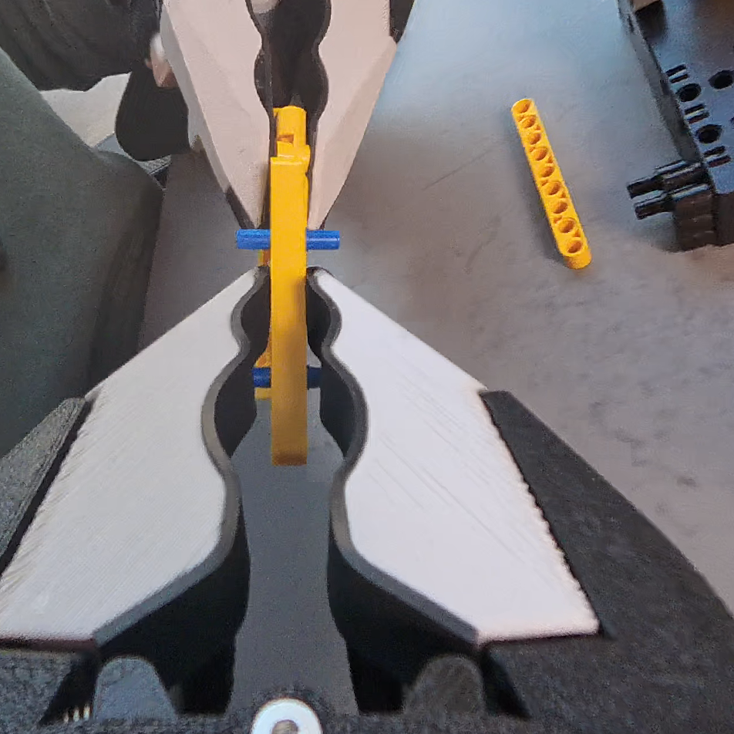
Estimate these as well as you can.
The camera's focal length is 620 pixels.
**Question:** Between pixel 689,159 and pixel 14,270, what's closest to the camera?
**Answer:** pixel 689,159

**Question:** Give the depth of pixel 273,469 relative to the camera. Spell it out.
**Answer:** two hundred twenty-one millimetres

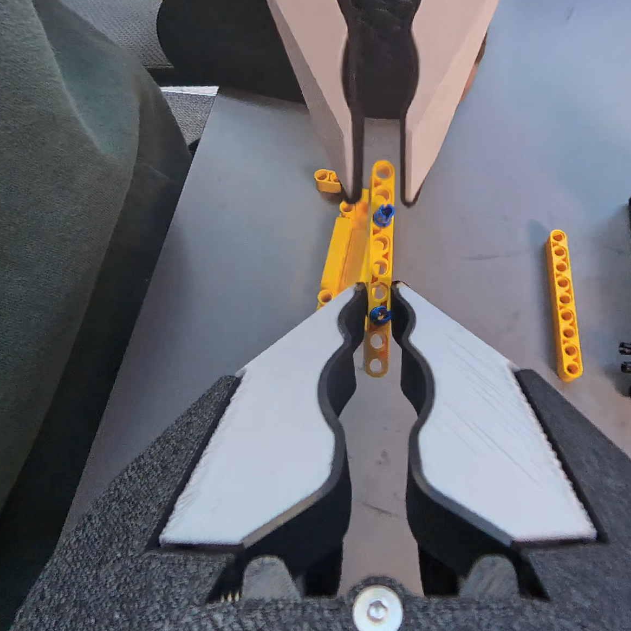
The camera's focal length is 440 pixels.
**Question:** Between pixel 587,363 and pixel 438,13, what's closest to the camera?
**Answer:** pixel 438,13

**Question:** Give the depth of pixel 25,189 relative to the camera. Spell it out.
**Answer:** one hundred seventy-one millimetres

